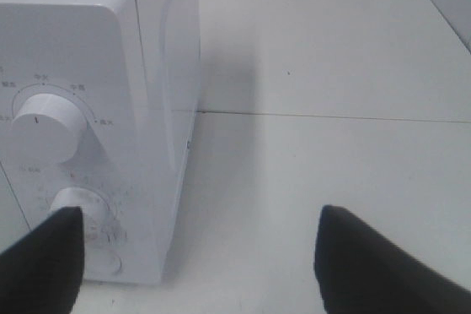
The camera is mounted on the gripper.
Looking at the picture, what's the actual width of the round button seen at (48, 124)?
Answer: 1.4 in
